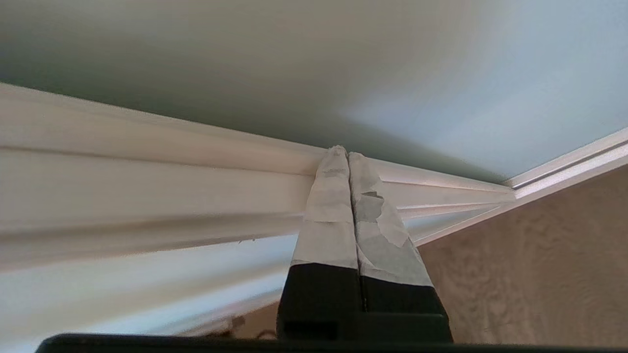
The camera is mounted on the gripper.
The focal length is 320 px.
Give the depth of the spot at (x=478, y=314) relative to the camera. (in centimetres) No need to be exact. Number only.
74
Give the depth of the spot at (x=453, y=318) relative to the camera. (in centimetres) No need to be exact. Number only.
76
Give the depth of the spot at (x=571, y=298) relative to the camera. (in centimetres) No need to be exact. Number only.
64
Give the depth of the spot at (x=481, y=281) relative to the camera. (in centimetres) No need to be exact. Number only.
74
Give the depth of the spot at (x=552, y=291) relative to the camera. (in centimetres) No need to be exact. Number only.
66
